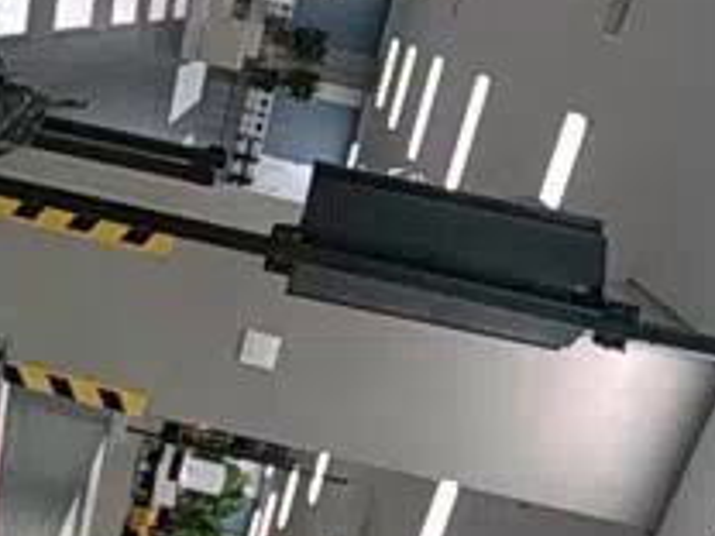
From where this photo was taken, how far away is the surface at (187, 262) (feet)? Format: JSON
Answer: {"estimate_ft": 8}
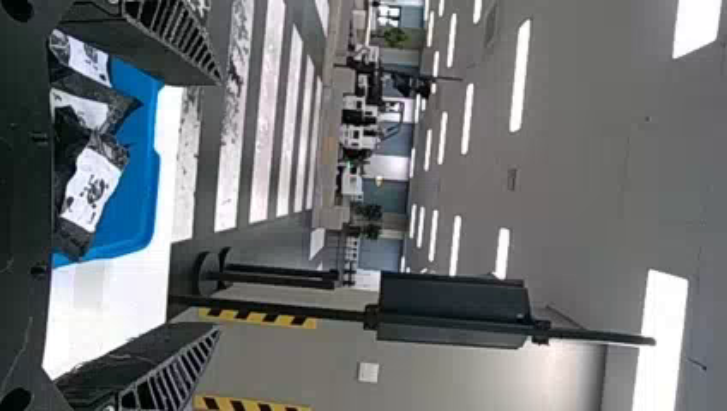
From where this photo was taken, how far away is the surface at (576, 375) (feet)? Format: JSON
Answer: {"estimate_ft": 8}
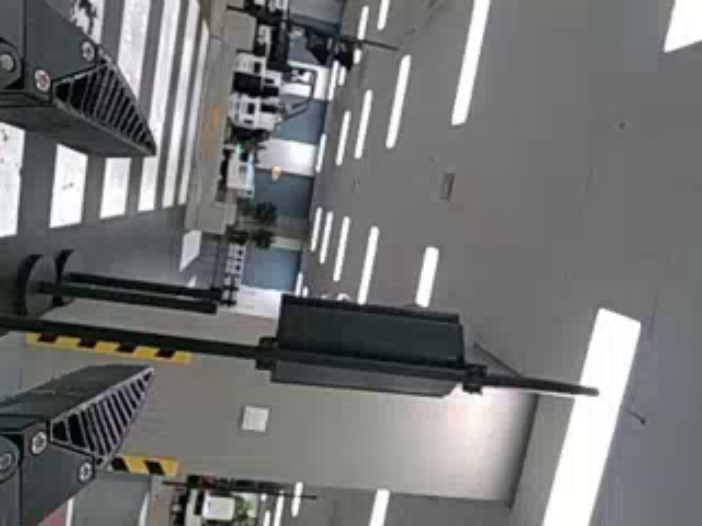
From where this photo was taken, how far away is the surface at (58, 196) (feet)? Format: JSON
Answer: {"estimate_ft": 7}
